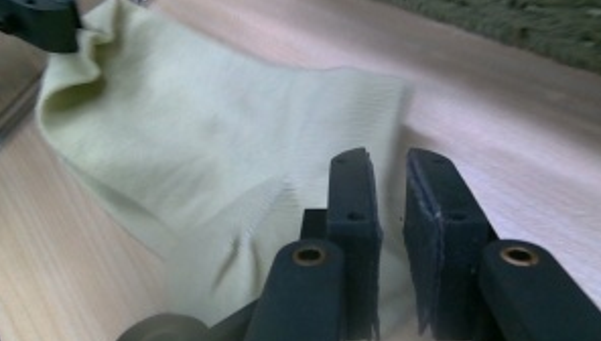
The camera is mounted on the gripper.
Looking at this photo, what's the depth of the spot at (232, 96)? (in inches)
6.8
Given 20 inches, is the pale green cloth at (214, 128) nearer the camera than that?
Yes.
how far apart the pale green cloth at (214, 128) and the spot at (425, 210)
(in inches)
4.2
Estimate depth: the spot at (480, 230). (in inches)
2.7
How far away does the spot at (425, 210) sit from the point where this was shot? (in inches)
3.1
Is the spot at (70, 84) less than 4 inches from the camera?
No.
The spot at (9, 339) or the spot at (232, 191): which one is nearer the camera?
spot at (232, 191)
How far is the spot at (480, 230) located from the spot at (9, 339)? (in inches)
7.6
